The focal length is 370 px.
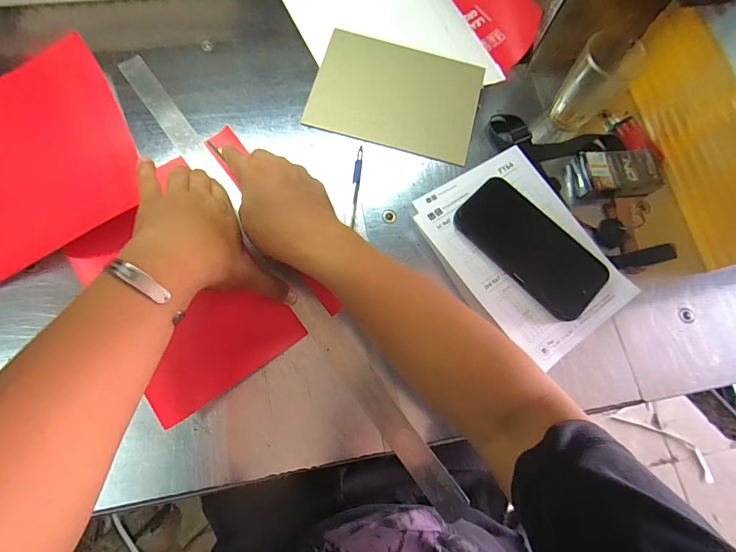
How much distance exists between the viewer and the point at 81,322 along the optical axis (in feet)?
0.753

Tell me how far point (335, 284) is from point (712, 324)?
0.422 m

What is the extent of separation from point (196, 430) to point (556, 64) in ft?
1.971

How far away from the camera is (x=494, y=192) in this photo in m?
0.414

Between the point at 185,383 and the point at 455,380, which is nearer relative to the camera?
the point at 455,380

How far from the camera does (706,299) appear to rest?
421mm

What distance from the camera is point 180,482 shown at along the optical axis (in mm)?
346

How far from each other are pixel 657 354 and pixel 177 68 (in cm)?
64.6

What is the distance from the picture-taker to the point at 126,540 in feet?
2.363

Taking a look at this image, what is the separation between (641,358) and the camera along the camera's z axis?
39.9 centimetres

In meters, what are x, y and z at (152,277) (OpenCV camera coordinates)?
(-0.147, 0.001, 0.256)

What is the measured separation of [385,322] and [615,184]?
337 mm

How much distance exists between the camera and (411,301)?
0.994ft

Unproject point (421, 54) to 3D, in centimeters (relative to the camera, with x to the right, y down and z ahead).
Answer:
(7.2, -29.5, 50.0)

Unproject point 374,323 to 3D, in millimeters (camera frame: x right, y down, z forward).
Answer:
(5, 40, 310)

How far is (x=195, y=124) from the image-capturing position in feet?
1.450

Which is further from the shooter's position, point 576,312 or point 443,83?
point 443,83

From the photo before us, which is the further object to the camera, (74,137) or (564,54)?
(564,54)

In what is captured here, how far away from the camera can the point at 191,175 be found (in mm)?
375

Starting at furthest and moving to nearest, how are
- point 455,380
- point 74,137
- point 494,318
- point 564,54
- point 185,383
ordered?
point 564,54 → point 74,137 → point 494,318 → point 185,383 → point 455,380

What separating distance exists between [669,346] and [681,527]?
290mm

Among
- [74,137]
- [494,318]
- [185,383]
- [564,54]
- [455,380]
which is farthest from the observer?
[564,54]

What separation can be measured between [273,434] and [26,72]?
0.487 m
